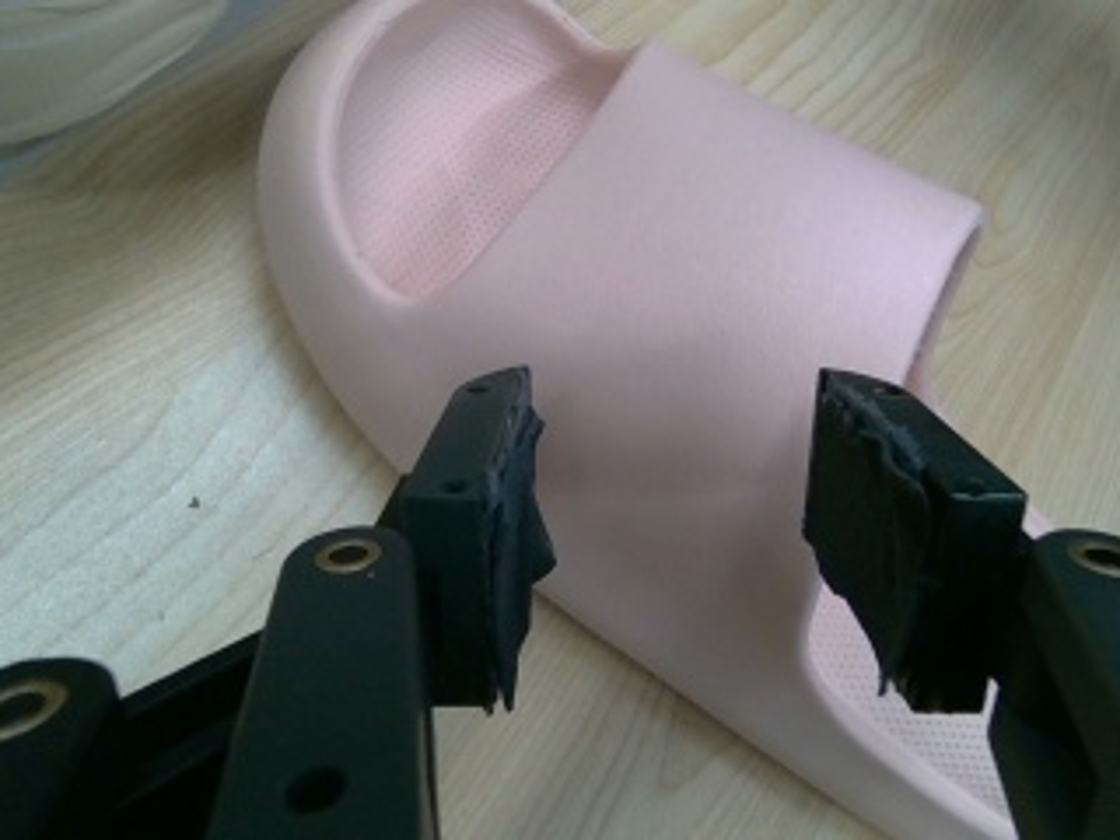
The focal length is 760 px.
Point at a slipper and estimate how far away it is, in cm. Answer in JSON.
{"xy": [544, 204], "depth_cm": 13.6}
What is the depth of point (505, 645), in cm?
8.0
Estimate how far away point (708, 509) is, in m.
0.131
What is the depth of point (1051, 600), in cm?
6.7
